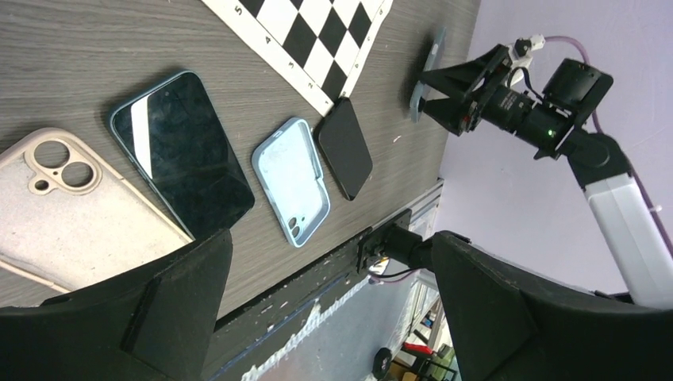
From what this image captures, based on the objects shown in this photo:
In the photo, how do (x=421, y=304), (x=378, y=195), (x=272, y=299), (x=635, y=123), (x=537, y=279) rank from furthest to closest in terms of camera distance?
(x=421, y=304) > (x=635, y=123) > (x=378, y=195) > (x=272, y=299) > (x=537, y=279)

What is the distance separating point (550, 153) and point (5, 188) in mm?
570

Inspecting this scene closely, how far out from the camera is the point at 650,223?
42.6cm

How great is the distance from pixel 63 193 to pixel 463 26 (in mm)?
703

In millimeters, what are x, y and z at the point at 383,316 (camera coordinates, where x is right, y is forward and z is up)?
(115, 832, -303)

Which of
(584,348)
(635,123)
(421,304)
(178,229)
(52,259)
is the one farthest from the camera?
(421,304)

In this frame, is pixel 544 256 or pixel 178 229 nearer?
pixel 178 229

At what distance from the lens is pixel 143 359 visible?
80 mm

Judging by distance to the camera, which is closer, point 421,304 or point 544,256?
point 544,256

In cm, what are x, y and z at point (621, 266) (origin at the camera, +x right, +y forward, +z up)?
(38.2, 45.4, -10.0)

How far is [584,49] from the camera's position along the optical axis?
2.154 feet

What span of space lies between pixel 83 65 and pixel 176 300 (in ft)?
0.576

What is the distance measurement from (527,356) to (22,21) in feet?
0.829

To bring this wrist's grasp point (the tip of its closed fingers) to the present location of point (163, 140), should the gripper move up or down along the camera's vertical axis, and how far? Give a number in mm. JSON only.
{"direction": "up", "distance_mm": 55}

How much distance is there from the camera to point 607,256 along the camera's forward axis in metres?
0.730

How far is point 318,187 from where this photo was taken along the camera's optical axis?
0.427 metres

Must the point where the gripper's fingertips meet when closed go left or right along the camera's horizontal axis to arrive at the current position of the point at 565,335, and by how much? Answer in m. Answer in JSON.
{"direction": "right", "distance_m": 0.045}

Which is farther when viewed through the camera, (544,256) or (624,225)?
(544,256)

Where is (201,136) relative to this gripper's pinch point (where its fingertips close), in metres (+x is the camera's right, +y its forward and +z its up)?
(-0.102, 0.116, 0.062)

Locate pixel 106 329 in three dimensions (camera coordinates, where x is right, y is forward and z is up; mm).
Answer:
(-46, 68, -28)

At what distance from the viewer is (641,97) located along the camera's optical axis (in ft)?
2.056

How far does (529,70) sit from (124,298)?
0.833 m

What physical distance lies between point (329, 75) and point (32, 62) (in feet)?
0.853

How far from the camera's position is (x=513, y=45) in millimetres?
527

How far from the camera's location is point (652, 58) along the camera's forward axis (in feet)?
1.989

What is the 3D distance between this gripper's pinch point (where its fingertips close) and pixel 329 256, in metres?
0.378

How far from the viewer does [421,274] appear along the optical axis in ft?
3.177
